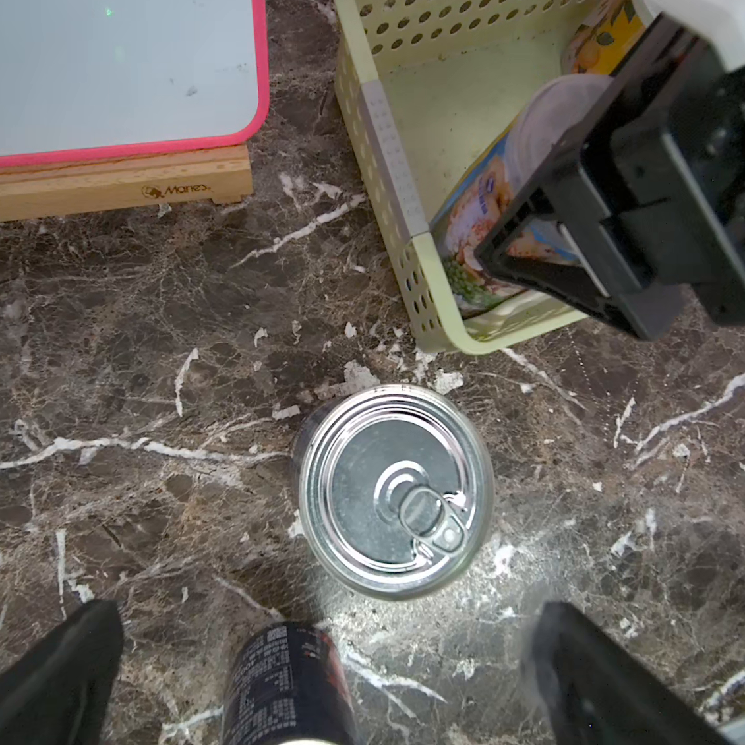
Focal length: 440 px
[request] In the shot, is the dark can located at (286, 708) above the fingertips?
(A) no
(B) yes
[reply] A
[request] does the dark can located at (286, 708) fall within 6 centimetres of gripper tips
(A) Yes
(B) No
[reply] B
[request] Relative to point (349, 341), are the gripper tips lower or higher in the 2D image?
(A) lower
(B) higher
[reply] A
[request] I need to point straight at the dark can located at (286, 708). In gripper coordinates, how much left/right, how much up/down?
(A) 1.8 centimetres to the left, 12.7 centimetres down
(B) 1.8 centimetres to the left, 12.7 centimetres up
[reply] A
